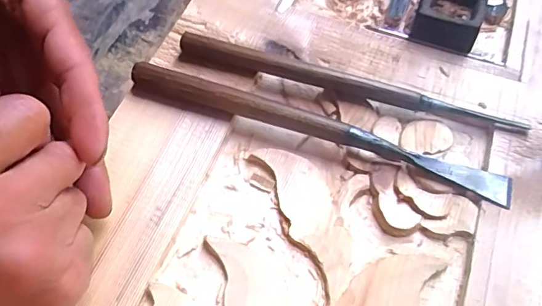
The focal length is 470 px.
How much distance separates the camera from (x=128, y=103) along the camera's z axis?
32.5cm

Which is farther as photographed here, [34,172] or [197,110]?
[197,110]

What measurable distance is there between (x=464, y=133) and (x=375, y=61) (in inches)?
3.21

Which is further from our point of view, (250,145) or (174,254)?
(250,145)

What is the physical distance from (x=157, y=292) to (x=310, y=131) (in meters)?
0.135

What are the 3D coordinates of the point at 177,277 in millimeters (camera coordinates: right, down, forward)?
(-54, 72, 272)

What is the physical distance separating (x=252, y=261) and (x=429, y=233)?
0.358 ft

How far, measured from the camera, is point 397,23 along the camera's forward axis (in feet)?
1.216

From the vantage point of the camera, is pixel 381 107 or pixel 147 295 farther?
pixel 381 107

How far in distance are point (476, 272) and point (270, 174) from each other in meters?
0.135

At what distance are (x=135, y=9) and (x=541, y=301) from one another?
0.386m

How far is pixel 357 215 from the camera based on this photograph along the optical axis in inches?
11.66

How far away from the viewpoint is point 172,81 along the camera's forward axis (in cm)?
31.2

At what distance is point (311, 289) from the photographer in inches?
10.71

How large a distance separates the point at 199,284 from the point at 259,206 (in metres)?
0.059

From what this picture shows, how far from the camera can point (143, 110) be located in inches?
12.70

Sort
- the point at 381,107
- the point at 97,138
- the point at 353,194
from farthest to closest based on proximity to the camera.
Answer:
the point at 381,107 → the point at 353,194 → the point at 97,138

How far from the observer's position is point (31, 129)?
199mm

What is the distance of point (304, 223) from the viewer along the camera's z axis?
28.6 centimetres

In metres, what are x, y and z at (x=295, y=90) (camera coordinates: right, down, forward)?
(0.018, -0.045, 0.342)

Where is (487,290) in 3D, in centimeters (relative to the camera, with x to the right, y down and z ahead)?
(12.2, 7.7, 26.4)

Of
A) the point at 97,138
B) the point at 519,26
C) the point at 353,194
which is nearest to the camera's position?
the point at 97,138

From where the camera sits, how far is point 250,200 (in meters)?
0.299
